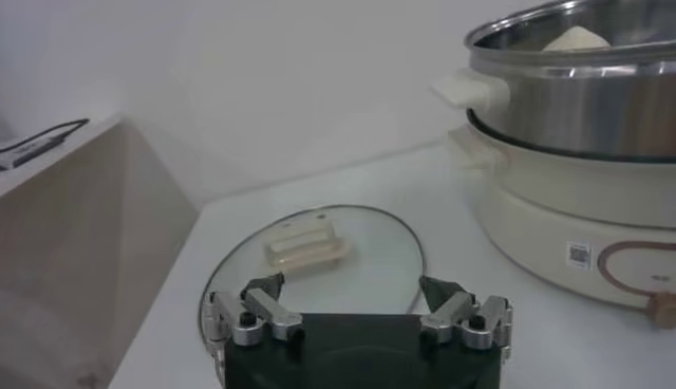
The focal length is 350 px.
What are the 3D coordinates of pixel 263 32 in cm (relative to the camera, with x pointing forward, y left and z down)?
(55.2, 12.2, -26.1)

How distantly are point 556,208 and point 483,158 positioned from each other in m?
0.073

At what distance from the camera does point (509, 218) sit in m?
0.345

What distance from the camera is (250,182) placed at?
67.8 cm

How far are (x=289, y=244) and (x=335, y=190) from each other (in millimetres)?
200

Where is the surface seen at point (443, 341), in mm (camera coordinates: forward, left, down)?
(141, -42, 59)

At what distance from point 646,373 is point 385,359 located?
0.255m

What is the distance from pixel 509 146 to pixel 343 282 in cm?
23.1

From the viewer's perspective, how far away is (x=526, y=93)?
0.259 m

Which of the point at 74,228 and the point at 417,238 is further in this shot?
the point at 74,228

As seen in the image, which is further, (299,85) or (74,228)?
(74,228)

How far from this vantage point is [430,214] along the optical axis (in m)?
0.480

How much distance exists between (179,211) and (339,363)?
66.4 cm

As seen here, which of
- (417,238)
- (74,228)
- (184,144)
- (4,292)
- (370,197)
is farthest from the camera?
(4,292)

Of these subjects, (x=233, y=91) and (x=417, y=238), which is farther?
(x=233, y=91)

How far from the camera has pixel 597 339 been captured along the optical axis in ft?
0.931

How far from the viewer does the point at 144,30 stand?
0.545 metres

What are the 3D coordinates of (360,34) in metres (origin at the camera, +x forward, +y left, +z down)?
(0.559, -0.034, -0.260)

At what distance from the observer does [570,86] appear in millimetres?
230

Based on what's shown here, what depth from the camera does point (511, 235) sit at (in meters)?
0.351

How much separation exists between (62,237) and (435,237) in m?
0.756

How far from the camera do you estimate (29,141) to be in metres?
0.519

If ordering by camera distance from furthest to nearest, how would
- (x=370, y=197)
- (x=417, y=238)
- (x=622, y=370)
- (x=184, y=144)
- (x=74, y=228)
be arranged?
1. (x=74, y=228)
2. (x=184, y=144)
3. (x=370, y=197)
4. (x=417, y=238)
5. (x=622, y=370)
